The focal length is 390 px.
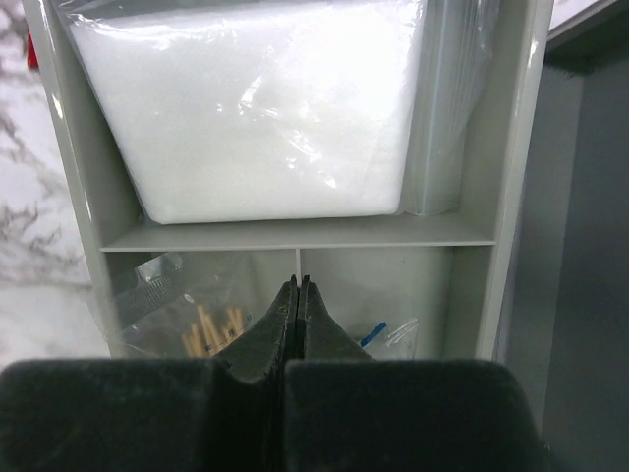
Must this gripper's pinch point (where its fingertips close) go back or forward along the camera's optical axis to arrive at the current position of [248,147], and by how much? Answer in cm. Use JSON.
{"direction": "back", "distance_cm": 2.8}

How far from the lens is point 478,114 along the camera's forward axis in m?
0.144

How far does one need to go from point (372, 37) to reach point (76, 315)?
1.272ft

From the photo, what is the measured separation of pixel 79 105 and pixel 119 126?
0.014 m

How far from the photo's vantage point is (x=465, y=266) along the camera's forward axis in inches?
6.25

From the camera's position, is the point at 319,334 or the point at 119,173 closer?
the point at 319,334

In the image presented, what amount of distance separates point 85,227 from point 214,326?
0.222 feet

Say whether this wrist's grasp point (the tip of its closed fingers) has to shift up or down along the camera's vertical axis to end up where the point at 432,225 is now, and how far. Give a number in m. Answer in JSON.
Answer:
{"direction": "up", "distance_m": 0.024}

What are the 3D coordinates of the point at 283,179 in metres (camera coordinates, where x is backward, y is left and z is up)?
(-0.127, 0.011, 0.019)

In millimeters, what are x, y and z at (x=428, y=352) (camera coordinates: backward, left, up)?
(-194, -56, -58)

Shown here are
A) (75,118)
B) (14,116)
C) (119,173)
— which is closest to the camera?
(75,118)

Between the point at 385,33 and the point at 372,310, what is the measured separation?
0.122 meters

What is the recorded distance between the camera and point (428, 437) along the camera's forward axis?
0.030 meters

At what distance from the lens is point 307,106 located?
0.115 m

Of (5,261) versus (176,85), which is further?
(5,261)

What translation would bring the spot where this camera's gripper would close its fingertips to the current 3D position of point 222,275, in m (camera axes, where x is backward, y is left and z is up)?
(-0.018, 0.035, 0.003)

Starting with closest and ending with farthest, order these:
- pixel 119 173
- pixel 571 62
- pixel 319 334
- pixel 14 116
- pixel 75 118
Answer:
pixel 319 334 < pixel 75 118 < pixel 119 173 < pixel 571 62 < pixel 14 116

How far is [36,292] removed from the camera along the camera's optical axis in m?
0.370

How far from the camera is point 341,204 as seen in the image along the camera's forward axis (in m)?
0.130

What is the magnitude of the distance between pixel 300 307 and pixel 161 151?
0.217ft

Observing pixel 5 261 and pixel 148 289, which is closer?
pixel 148 289

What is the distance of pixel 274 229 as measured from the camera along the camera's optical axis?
140 mm

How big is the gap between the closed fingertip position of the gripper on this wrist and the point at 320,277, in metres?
0.030

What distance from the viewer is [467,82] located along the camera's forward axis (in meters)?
0.142

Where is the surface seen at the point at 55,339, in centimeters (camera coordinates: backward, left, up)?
(-37.7, 25.8, -10.0)

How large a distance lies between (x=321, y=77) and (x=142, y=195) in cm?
7.2

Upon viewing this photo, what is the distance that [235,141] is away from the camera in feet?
0.395
